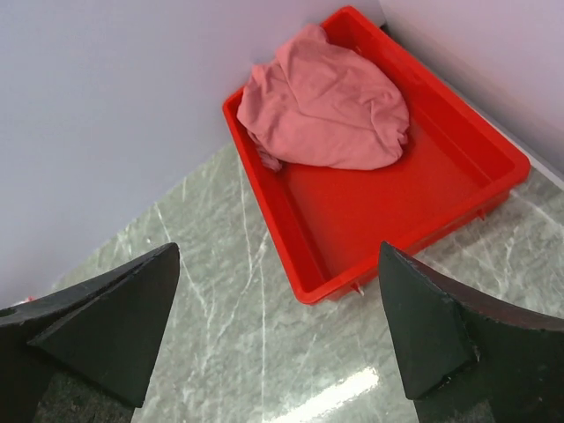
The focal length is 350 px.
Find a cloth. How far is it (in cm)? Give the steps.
Location: (320, 106)
Edges: (262, 161), (380, 71)
Size in pixels = √((380 − 262)² + (161 − 71)²) = 148 px
True size ≈ 24.3 cm
Depth = focal length × true size ÷ size in pixels = 350 × 24.3 ÷ 148 = 57.5 cm
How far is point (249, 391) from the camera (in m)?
0.477
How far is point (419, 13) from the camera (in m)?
0.484
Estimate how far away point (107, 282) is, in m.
0.098
